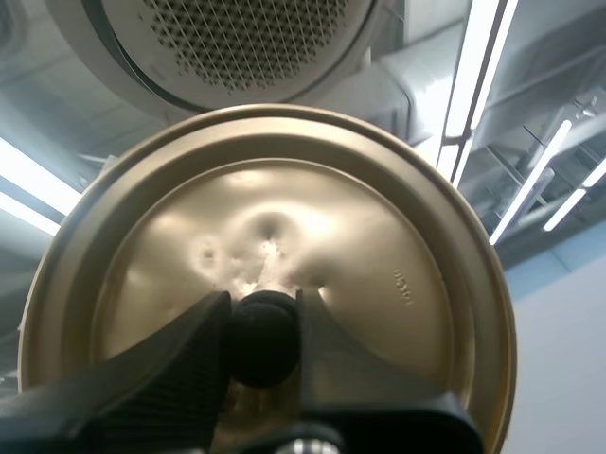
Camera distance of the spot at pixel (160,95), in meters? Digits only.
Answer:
1.055
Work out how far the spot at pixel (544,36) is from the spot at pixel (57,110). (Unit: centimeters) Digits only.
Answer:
248.3
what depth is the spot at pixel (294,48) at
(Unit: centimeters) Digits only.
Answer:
111.6
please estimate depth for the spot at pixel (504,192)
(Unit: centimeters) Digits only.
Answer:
420.5
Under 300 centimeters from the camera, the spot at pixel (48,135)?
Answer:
Yes.
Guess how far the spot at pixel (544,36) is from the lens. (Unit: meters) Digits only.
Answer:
1.841
